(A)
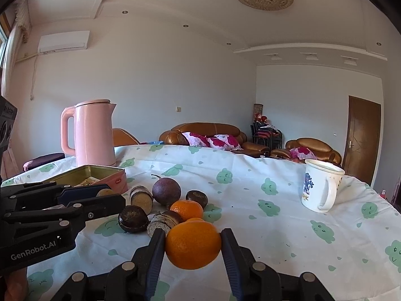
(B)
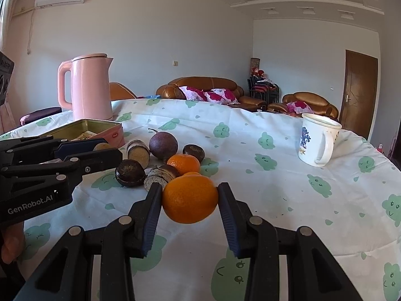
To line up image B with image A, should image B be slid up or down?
down
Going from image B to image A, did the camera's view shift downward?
no
